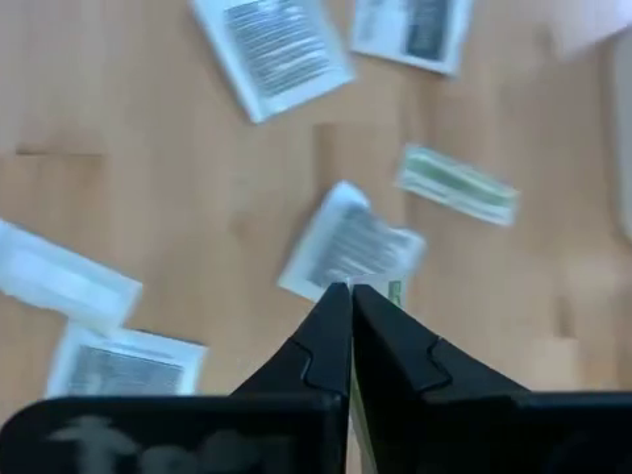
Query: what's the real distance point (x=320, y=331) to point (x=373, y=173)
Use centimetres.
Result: About 13.2 centimetres apart.
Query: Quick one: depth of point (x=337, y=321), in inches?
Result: Maybe 3.3 inches.
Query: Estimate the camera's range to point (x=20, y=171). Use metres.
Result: 0.169 metres from the camera.
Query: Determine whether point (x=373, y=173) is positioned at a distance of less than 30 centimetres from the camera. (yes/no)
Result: Yes
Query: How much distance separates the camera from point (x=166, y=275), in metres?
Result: Around 0.179 metres.
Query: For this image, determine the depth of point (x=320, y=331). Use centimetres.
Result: Roughly 7.8 centimetres from the viewpoint.
